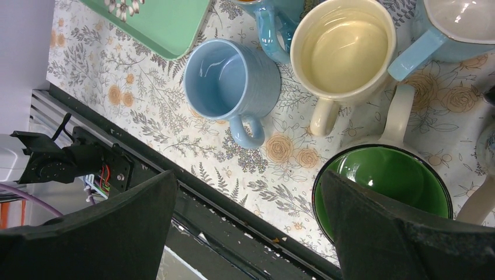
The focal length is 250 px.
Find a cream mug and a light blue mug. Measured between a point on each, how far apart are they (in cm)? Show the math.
Cream mug: pixel (341, 64), depth ≈ 30.2 cm
Light blue mug: pixel (232, 84), depth ≈ 36.9 cm
Offset in the image plane ≈ 13.5 cm
Depth offset = 36.9 − 30.2 = 6.7 cm
Straight-line distance = √(offset in the image plane² + depth offset²) = √(13.5² + 6.7²) = 15.1 cm
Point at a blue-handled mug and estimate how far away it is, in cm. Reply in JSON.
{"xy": [277, 14], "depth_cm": 24.6}
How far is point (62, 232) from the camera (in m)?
0.060
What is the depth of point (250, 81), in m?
0.271
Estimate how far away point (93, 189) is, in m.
0.565
